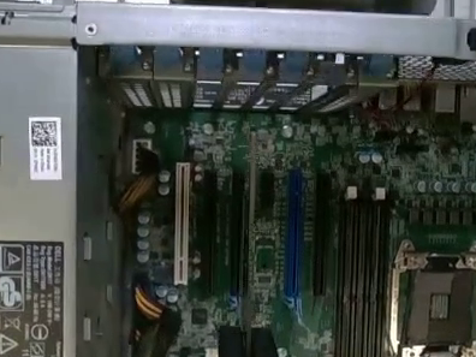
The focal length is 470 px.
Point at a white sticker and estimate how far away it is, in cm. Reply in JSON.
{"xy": [46, 167], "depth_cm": 19.3}
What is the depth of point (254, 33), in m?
0.191
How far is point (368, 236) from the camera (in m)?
0.348
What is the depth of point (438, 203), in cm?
35.4
